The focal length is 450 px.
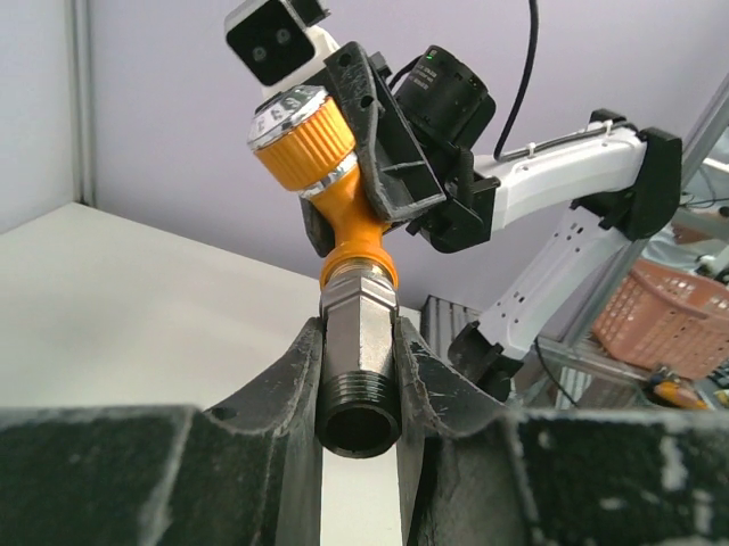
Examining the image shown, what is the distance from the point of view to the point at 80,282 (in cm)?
66.7

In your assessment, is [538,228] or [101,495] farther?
[538,228]

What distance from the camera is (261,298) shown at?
2.485 feet

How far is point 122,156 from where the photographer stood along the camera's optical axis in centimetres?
85.2

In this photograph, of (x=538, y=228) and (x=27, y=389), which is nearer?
(x=27, y=389)

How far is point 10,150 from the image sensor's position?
687 mm

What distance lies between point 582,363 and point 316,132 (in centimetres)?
84.8

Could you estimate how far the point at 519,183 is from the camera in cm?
38.4

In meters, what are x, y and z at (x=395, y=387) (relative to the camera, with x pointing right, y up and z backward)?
(0.007, -0.029, -0.113)

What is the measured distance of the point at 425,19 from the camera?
68.0cm

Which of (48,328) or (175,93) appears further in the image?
(175,93)

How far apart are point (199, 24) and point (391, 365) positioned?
80.3 cm

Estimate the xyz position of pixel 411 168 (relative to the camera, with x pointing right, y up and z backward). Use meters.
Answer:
(0.023, 0.056, -0.237)

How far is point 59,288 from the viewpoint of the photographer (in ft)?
2.11

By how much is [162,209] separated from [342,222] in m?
0.83

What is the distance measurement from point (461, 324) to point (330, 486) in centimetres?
44.3

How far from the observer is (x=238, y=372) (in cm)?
60.4

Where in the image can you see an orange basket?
(666,324)

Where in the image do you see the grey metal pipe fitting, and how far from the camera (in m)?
(359, 362), 0.113 m
